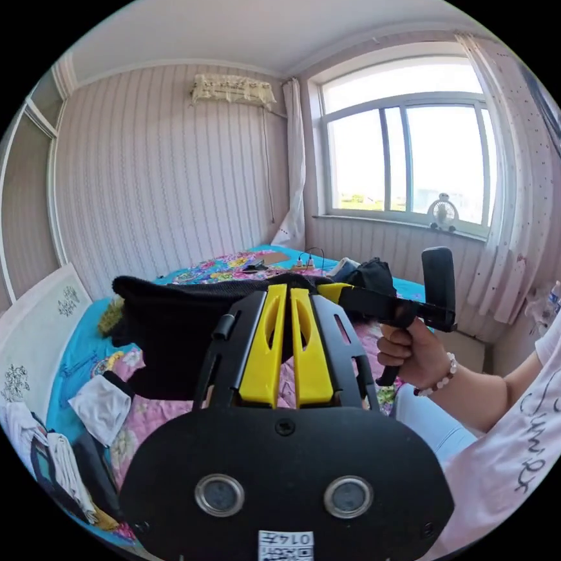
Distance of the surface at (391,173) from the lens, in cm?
The depth is 187.5 cm.
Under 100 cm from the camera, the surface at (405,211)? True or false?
False
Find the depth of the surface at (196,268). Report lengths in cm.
That's 218.4 cm.
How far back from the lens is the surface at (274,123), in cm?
Close to 235.8 cm.
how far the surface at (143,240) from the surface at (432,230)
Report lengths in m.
Approximately 3.509 m.
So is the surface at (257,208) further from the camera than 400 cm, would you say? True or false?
False
